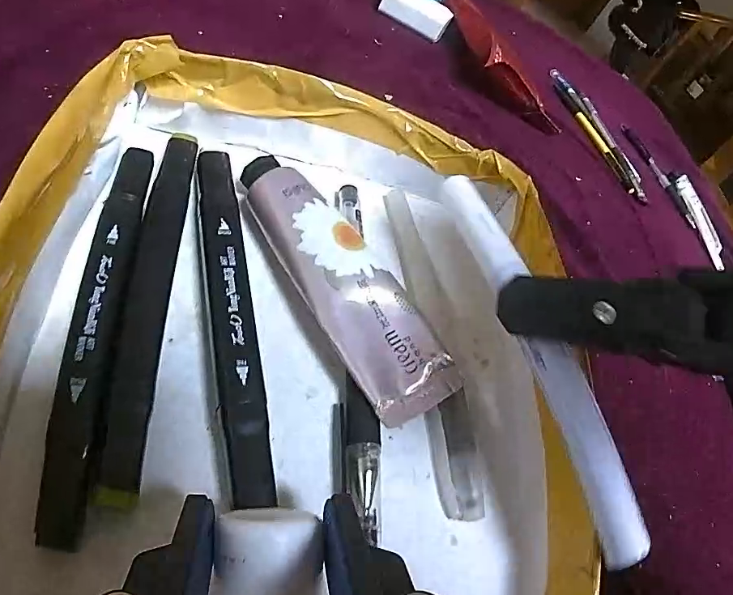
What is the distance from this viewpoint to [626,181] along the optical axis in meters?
0.399

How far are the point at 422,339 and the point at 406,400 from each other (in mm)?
23

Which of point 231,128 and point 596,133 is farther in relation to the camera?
point 596,133

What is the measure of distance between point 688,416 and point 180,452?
1.012 feet

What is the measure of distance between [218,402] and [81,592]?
0.069 m

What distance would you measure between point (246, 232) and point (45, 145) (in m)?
0.079

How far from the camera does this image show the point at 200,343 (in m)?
0.149

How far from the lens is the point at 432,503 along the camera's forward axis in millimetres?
154

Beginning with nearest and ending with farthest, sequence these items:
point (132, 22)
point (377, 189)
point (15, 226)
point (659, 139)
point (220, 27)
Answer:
point (15, 226), point (377, 189), point (132, 22), point (220, 27), point (659, 139)

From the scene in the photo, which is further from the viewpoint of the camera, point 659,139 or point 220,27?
point 659,139

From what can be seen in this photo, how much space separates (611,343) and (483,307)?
97 millimetres

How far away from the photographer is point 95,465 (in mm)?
112

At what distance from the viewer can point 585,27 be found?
3904 millimetres

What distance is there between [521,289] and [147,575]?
0.395ft

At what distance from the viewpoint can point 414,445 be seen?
16.2 centimetres

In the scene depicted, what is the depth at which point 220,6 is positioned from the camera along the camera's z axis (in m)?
0.290

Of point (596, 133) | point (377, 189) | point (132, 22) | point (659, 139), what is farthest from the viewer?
point (659, 139)

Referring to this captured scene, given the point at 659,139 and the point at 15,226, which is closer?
the point at 15,226

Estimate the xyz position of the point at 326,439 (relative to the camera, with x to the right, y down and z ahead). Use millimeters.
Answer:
(-12, 44, 151)

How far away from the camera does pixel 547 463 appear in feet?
0.531

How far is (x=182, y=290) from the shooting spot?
0.512 feet

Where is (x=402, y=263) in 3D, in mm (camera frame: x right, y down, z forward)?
(15, -14, 204)

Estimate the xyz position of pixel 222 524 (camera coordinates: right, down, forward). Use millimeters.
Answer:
(-31, 49, 97)
